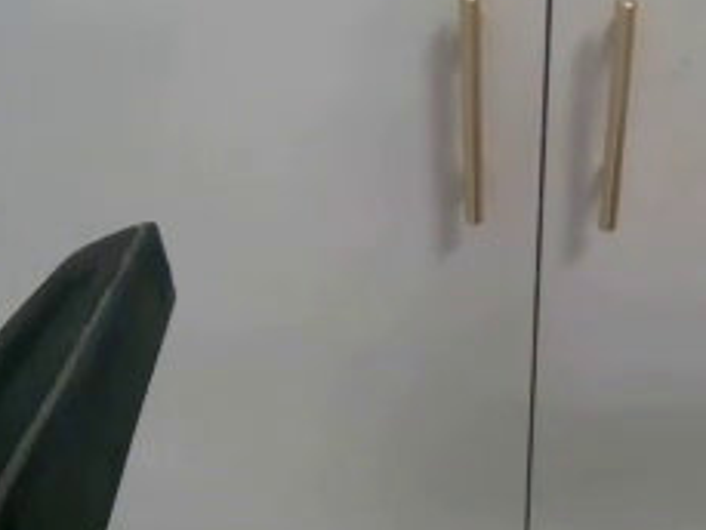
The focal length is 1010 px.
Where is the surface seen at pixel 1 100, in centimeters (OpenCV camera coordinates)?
(-21.0, -9.9, 63.6)

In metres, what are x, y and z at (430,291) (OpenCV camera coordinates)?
(0.052, 0.018, 0.683)

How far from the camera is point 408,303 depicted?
69.5cm

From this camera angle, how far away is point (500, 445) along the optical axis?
2.550 feet

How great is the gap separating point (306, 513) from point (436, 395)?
0.641 ft

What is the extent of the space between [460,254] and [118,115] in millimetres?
228

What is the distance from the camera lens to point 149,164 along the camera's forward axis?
651mm

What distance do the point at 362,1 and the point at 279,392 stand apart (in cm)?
33.3

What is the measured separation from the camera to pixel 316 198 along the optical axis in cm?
64.6

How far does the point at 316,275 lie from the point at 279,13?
0.631ft

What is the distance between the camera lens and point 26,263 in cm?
72.2

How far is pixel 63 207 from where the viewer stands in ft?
2.249

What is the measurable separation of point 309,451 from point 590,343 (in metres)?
0.254

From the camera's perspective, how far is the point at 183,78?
0.604 metres

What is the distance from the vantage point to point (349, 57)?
0.575m

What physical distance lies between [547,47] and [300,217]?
19.7 cm

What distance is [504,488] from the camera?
816 millimetres

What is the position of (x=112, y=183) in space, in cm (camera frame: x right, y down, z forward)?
(-15.2, -5.2, 66.5)
